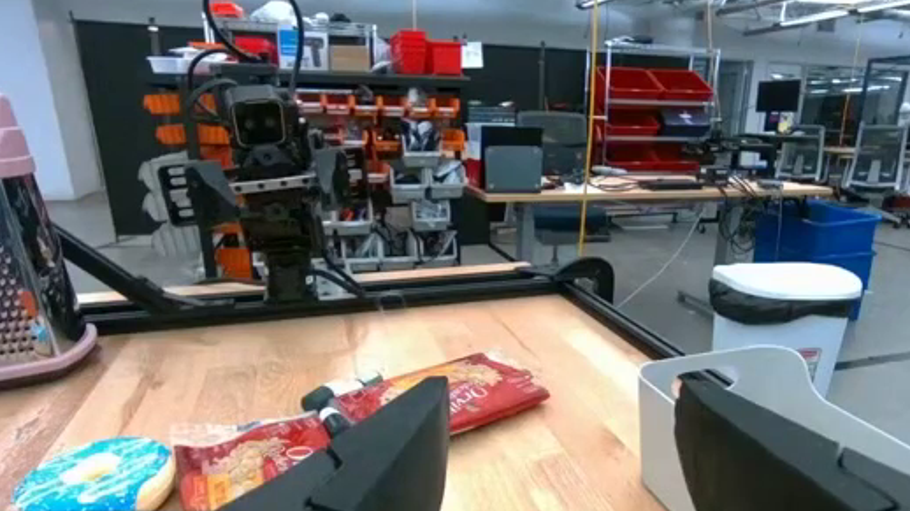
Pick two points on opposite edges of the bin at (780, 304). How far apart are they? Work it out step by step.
Actual size ~ 41.3 cm
Edges: (710, 290), (842, 335)
Size in pixels = sqrt((842 - 710)**2 + (335 - 290)**2) = 139 px
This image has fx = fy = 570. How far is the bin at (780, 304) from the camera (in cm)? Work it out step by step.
Depth = focal length * actual size / size in pixels = 570 * 41.3 / 139 = 169.4 cm
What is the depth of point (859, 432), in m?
0.367
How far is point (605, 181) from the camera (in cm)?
257.0
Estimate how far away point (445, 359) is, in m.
0.592
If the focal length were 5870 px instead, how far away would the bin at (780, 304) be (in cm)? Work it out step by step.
Depth = focal length * actual size / size in pixels = 5870 * 41.3 / 139 = 1744.1 cm
